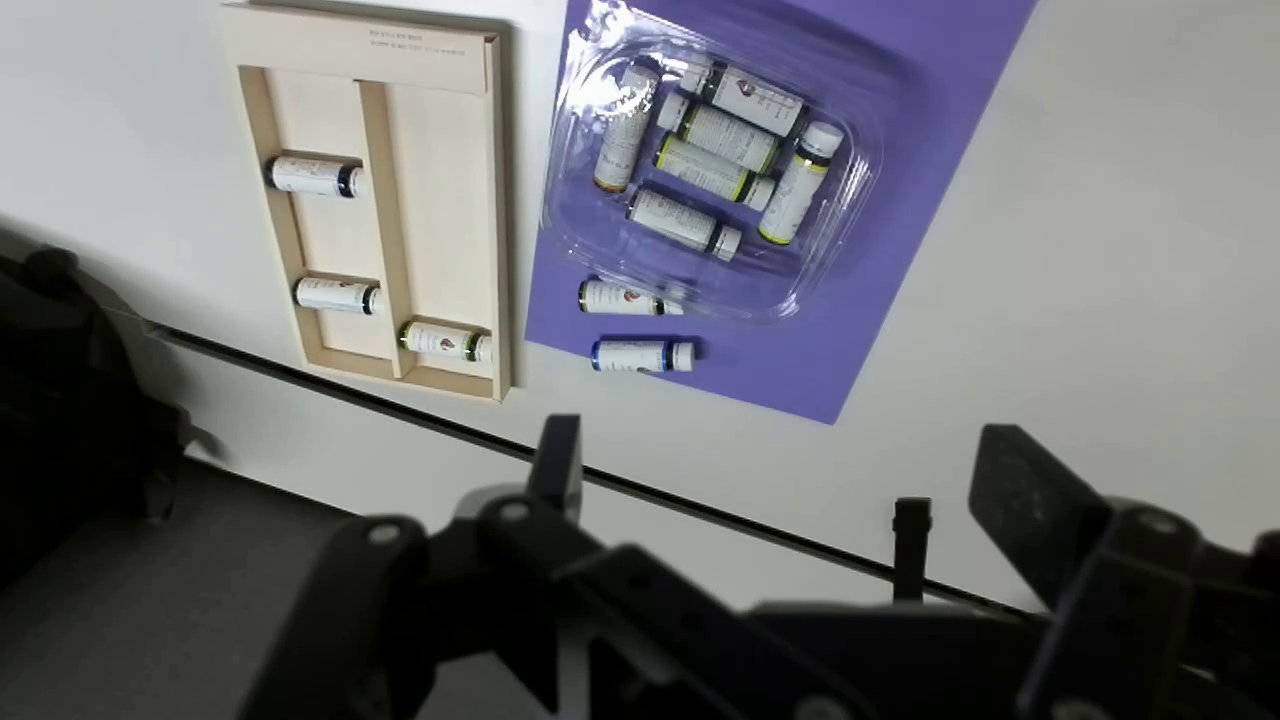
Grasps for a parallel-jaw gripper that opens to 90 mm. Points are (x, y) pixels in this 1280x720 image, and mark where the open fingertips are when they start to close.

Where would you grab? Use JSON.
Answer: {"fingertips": [[628, 310], [635, 380]]}

